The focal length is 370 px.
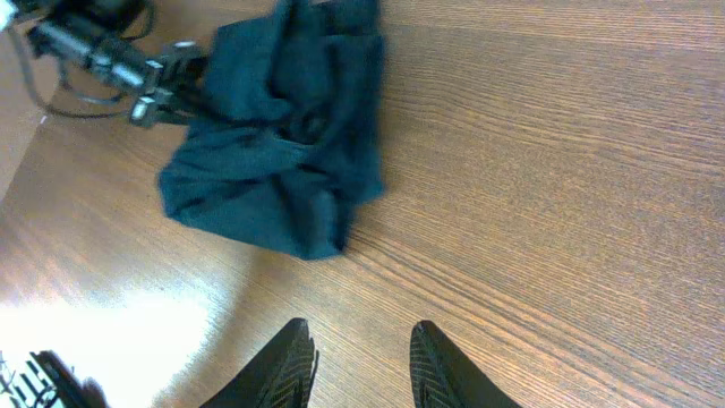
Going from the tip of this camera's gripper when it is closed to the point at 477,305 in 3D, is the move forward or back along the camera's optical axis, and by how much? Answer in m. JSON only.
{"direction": "forward", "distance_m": 0.221}

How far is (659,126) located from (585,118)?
5.3 cm

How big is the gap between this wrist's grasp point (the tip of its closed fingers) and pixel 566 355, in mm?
258

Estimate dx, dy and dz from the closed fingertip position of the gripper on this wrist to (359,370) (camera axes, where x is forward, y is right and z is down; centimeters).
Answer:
(25.0, 0.1, 12.2)

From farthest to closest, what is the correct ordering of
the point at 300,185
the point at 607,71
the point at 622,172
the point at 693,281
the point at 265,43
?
the point at 265,43
the point at 300,185
the point at 607,71
the point at 622,172
the point at 693,281

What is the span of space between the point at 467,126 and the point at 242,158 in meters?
0.25

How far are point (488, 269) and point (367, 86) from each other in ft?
0.76

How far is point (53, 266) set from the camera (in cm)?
60.0

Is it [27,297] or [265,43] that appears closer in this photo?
[265,43]

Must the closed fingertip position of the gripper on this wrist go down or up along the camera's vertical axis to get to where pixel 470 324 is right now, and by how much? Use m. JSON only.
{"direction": "down", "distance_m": 0.069}

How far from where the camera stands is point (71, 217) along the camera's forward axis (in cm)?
61.4

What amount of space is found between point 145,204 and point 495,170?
1.593ft

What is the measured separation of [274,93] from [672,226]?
0.40 m

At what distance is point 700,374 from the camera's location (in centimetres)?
24.6

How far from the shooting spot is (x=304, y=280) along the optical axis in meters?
0.39

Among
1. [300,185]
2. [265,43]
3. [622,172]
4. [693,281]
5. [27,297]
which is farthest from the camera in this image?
[27,297]

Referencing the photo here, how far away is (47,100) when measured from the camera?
0.76 metres

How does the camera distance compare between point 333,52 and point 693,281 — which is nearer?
point 693,281

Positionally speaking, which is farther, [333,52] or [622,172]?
[333,52]

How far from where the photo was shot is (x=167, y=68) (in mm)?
427

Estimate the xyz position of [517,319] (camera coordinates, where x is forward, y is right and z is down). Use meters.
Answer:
(0.301, 0.130, 0.095)

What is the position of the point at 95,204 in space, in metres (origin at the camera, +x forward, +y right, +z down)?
(0.594, -0.430, 0.003)

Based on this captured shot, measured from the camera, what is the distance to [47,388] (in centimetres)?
50.5

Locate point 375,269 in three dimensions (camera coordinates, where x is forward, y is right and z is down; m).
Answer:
(0.363, 0.016, 0.065)

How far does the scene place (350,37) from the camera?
422 millimetres

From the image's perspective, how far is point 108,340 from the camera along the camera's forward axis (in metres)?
0.50

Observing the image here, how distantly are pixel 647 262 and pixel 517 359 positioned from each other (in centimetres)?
12.3
